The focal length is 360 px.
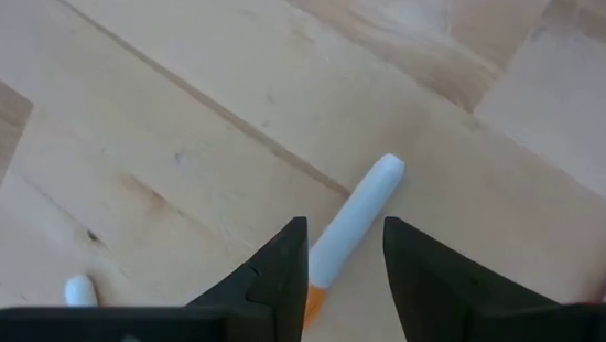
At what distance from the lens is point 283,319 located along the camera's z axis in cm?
6.6

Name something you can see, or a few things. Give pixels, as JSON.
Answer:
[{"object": "orange cap", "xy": [313, 302]}]

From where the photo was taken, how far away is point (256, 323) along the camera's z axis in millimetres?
48

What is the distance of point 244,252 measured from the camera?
13.7 centimetres

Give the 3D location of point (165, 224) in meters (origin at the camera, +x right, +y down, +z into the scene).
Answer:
(-0.055, 0.021, 0.144)

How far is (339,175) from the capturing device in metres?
0.126

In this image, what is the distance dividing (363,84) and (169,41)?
0.245 feet

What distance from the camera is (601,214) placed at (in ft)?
0.357

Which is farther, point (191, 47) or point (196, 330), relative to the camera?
point (191, 47)

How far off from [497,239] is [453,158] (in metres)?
0.031

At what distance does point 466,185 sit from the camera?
0.117 meters

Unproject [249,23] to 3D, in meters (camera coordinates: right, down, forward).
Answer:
(-0.019, -0.052, 0.127)

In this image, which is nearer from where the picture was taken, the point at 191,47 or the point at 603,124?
the point at 603,124

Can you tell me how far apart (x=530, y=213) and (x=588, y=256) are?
0.88 inches

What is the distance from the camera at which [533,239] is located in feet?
0.374

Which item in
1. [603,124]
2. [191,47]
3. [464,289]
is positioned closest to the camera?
[464,289]

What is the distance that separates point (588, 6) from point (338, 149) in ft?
0.285

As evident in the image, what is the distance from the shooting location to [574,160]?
109mm
